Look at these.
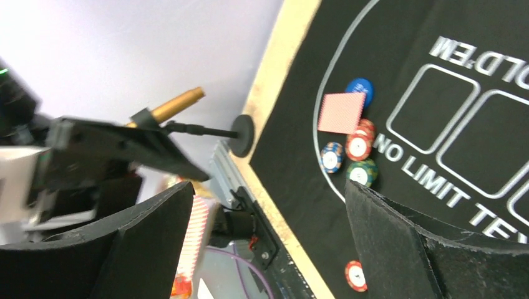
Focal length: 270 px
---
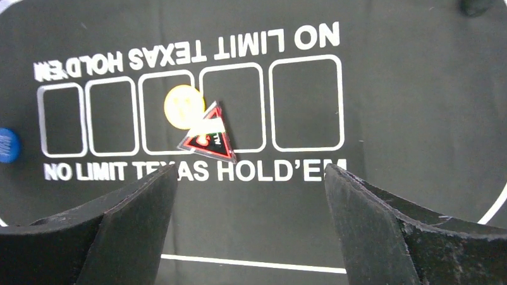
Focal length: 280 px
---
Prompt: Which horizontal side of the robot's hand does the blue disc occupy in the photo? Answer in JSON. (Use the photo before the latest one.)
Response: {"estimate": "right"}

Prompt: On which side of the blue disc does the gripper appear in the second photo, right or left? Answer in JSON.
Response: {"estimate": "right"}

